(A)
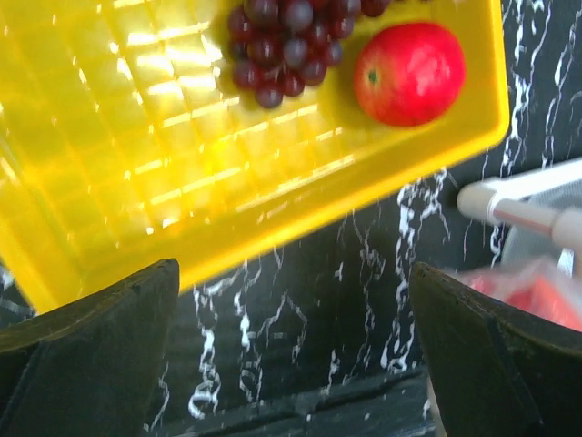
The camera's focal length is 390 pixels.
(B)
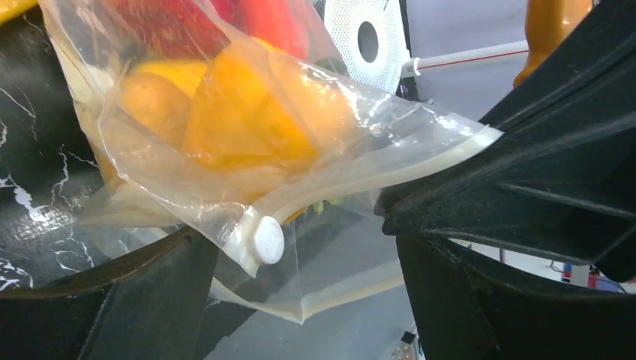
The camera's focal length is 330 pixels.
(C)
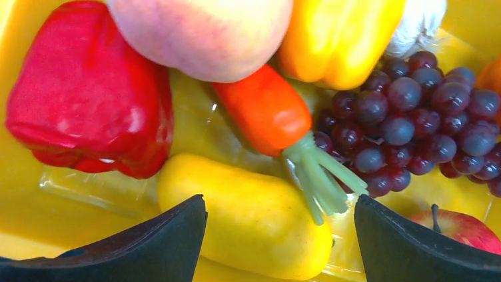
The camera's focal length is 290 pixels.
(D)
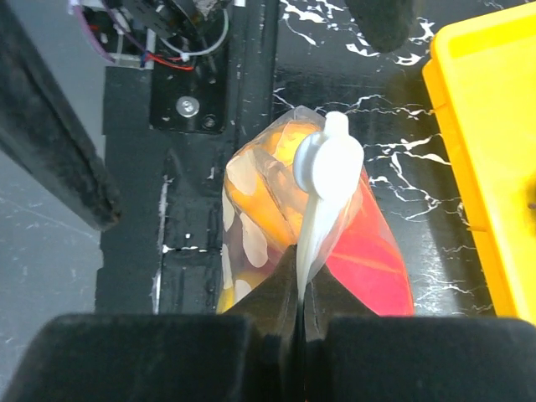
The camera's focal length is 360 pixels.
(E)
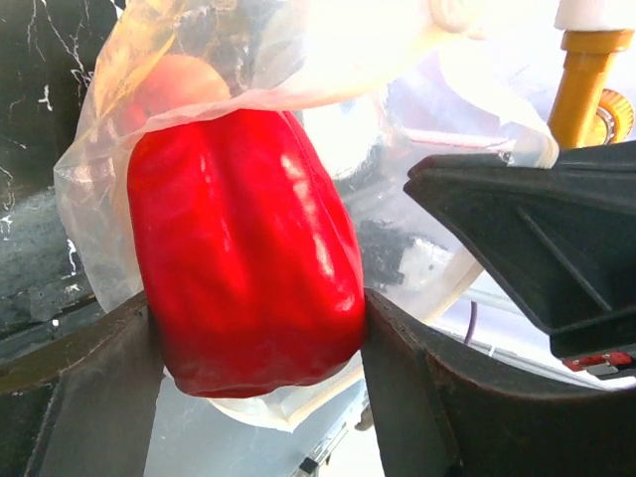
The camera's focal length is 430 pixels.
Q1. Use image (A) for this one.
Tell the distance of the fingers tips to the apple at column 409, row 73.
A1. Around 18.3 centimeters.

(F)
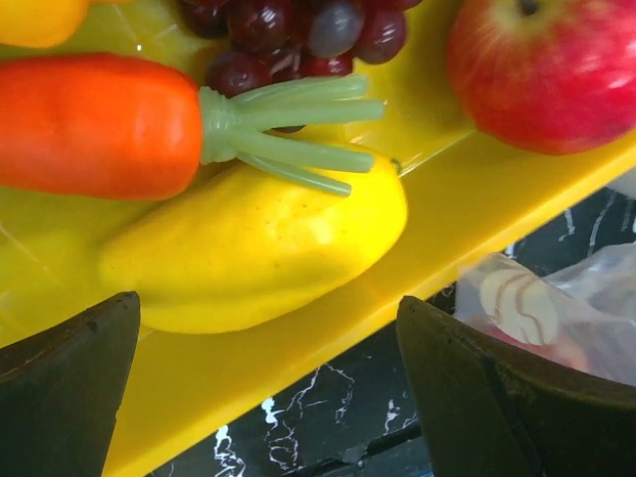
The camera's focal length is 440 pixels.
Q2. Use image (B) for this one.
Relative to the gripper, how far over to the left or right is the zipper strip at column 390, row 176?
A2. Right 2.5 centimeters.

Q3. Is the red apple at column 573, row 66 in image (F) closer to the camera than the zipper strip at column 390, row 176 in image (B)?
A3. No.

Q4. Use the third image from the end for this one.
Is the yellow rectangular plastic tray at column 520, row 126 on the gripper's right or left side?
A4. Right.

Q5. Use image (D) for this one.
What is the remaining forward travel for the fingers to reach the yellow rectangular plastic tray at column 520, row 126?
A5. Around 22.9 centimeters.

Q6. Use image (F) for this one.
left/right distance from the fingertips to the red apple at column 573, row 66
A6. Right 9.5 centimeters.

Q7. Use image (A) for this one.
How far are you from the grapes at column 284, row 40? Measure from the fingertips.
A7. Around 17.4 centimeters.

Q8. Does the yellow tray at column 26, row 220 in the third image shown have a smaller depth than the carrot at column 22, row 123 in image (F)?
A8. No.

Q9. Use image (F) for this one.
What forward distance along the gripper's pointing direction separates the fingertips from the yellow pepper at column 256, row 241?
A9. Around 1.5 centimeters.

